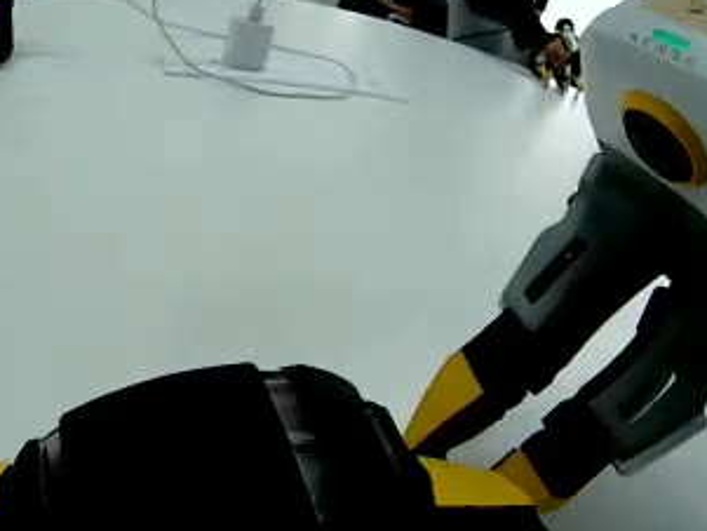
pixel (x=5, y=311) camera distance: 0.167m
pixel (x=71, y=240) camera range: 0.213m
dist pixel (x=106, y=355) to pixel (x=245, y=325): 0.064m
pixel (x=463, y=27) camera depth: 1.426m
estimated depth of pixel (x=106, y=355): 0.175m
